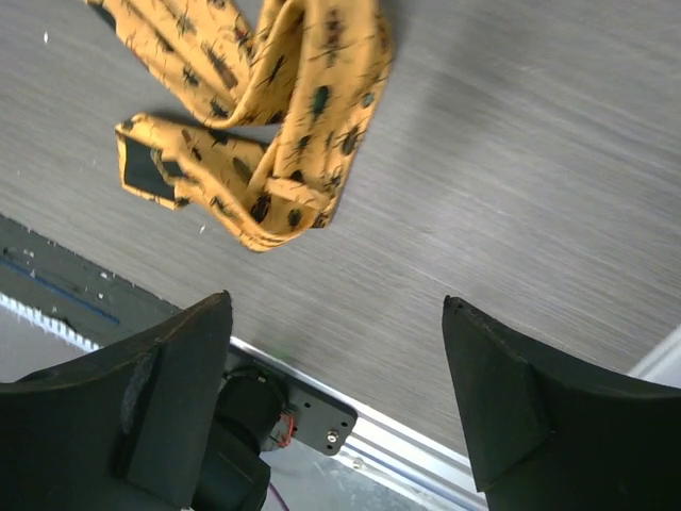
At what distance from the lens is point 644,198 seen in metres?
0.26

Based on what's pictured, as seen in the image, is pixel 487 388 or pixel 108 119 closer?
pixel 487 388

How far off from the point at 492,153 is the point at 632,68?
86 millimetres

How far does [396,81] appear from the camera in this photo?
0.27 metres

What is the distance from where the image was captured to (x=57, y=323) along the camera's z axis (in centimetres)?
46.4

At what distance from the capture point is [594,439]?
0.193ft

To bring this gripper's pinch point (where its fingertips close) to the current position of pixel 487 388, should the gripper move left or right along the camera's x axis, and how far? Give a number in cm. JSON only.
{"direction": "right", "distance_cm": 3.8}

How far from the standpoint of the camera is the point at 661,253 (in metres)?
0.27

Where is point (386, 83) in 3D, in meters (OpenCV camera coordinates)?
(0.029, -0.111, 0.270)

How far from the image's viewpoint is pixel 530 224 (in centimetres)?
28.4

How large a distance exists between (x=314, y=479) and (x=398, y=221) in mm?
327

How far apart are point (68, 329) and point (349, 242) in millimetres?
354

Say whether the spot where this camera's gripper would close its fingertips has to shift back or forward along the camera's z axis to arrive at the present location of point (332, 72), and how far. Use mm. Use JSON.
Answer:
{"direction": "forward", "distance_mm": 79}

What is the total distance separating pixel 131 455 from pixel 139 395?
1.1 cm

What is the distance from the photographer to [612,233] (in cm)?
27.3

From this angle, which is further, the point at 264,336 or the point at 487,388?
the point at 264,336

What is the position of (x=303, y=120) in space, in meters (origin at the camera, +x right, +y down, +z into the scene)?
(-0.023, -0.079, 0.246)

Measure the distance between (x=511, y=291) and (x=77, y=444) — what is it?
297 mm

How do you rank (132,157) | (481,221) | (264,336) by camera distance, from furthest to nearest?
(264,336)
(132,157)
(481,221)

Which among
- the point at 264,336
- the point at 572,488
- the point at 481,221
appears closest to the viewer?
the point at 572,488

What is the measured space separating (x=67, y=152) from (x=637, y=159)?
0.44 m

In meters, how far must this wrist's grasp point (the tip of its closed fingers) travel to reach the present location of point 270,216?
0.16

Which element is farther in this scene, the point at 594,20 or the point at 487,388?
the point at 594,20

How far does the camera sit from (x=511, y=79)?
9.86 inches

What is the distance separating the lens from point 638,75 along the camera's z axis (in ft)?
0.77

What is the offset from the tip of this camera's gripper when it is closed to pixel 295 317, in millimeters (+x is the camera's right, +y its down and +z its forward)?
(-39, 38, 224)

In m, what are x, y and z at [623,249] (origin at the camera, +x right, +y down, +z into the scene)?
(0.188, -0.004, 0.276)
